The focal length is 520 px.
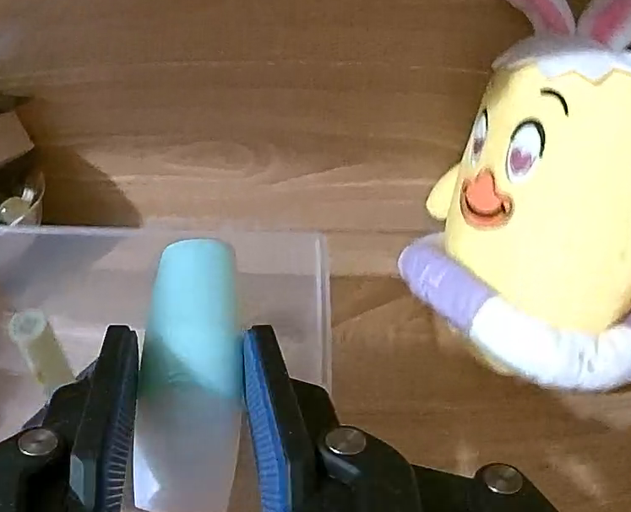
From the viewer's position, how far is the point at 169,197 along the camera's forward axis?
0.381 m

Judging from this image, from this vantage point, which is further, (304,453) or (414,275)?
(414,275)

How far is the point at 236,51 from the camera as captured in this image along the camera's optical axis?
1.029 feet

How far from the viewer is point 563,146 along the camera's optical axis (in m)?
0.213

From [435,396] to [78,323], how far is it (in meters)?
0.225

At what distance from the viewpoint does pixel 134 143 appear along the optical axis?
0.354 m

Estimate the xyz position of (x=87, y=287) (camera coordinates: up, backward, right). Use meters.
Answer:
(-0.020, -0.291, -0.136)

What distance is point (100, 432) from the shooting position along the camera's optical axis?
0.078 meters

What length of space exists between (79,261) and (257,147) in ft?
0.482

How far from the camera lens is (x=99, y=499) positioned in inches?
2.65

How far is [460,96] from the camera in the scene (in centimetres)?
33.0

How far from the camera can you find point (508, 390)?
0.941ft

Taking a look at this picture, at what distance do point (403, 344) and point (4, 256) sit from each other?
0.250 metres

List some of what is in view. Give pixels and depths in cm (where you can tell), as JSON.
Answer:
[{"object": "clear plastic bin", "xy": [317, 296]}, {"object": "mint-green tube", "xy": [191, 355], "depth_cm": 11.1}]

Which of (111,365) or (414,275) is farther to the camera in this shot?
(414,275)

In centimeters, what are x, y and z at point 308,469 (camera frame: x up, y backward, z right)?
(-3.3, -7.8, 0.0)

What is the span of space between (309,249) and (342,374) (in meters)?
0.078

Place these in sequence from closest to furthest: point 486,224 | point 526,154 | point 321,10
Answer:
point 526,154 → point 486,224 → point 321,10
